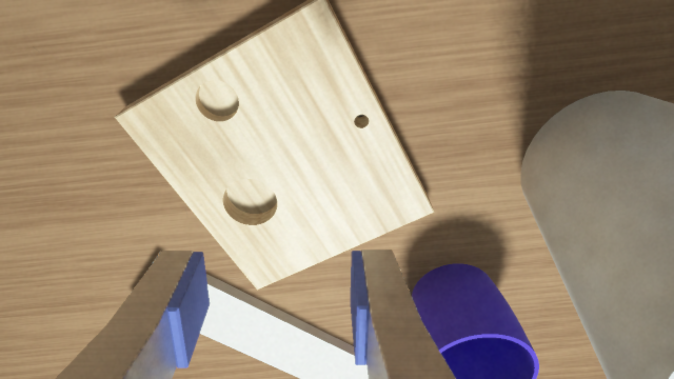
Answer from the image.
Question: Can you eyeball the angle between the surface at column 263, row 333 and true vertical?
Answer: ~90 degrees.

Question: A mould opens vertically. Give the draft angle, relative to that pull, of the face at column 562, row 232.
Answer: ~7 degrees.

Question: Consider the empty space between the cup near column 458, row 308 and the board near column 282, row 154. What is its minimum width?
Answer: ~3 centimetres.

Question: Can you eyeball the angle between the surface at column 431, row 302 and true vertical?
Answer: ~5 degrees.

